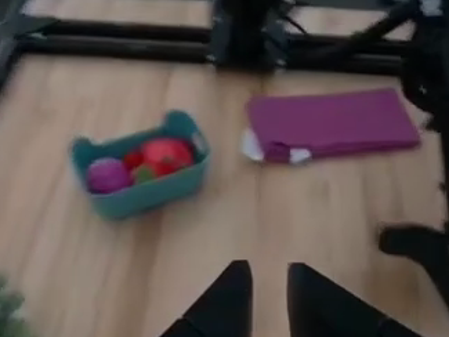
Q1. Measure the width of the purple ball at column 108, row 177 from the image. (in centimetres) Digits only.
A1. 4.7

Q2. Checking: how far is the purple ball at column 108, row 177 from my camera right now (centimetres)? Digits only.
A2. 51.5

